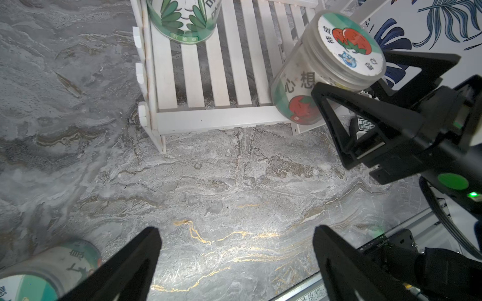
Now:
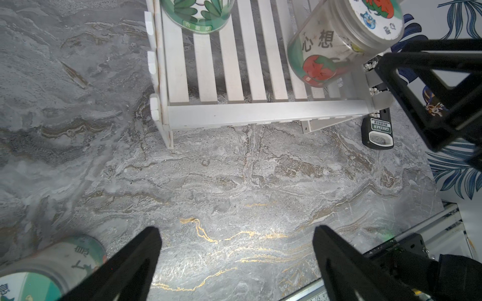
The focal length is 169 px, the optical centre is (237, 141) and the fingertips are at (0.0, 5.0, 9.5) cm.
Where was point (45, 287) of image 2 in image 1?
[41, 289]
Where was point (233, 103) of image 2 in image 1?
[219, 108]
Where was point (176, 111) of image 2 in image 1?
[165, 117]
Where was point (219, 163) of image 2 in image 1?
[211, 165]
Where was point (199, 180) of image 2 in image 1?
[192, 183]
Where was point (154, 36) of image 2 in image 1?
[142, 48]
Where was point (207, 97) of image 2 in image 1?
[194, 104]
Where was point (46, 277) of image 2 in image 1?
[42, 279]
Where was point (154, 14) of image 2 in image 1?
[143, 28]
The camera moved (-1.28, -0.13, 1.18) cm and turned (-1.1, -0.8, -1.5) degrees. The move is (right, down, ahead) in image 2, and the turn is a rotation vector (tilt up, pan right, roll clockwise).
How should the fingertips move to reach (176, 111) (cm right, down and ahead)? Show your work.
Match in image 1: (165, 117)
Lens distortion: small
With the camera's turn undone = (165, 117) rotated by (1.1, 0.8, 1.5) degrees = (168, 112)
Disparity in x = 168 - 176 = -8 px, too small to triangulate
Estimated depth ≈ 16.0 cm
Right of the camera ≈ -5.7 cm
Down from the camera ≈ -2.7 cm
Offset = (right, down, depth) - fingertips = (-5.7, -2.7, 16.0) - (0.0, 5.0, 9.5) = (-5.7, -7.7, 6.5) cm
Would closing now pinch that exact spot? no
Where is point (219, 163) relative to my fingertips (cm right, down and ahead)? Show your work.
Match in image 1: (211, 165)
Lens distortion: small
With the camera's turn undone = (211, 165) rotated by (1.1, 0.8, 1.5) degrees = (213, 161)
Disparity in x = 213 - 219 = -6 px, too small to triangulate
Estimated depth ≈ 30.8 cm
Right of the camera ≈ -3.3 cm
Down from the camera ≈ 3.7 cm
Offset = (right, down, depth) - fingertips = (-3.3, 3.7, 30.8) - (0.0, 5.0, 9.5) = (-3.3, -1.3, 21.3) cm
Would closing now pinch that exact spot? no
